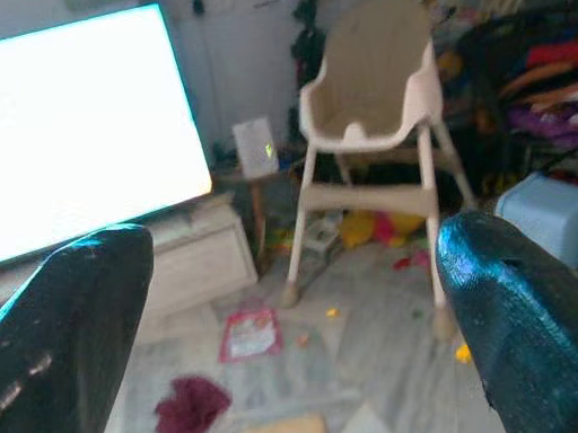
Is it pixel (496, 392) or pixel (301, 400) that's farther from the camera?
Pixel (301, 400) lies farther out.
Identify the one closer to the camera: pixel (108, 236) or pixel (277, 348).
The nearer one is pixel (108, 236).
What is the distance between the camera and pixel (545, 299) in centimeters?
Pixel (545, 299) sits about 6.9 cm away.
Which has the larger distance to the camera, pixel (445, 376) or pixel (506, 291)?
Pixel (445, 376).
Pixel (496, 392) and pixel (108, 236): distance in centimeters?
My estimate is 7.3 cm.
